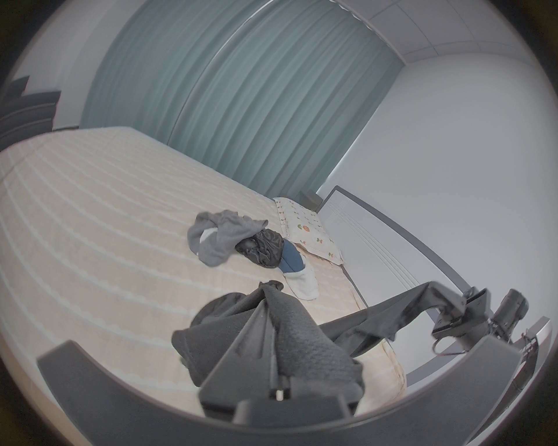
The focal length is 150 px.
### Order point column 221, row 269 and point column 293, row 205 by distance to the camera: which is closest?
point column 221, row 269

### Point column 165, row 102 is how far from point column 175, row 167? Answer in cm. A rough figure will do. Number only.
102

### Which object lies further away from the lens, point column 228, row 161 or point column 175, row 167?
point column 228, row 161

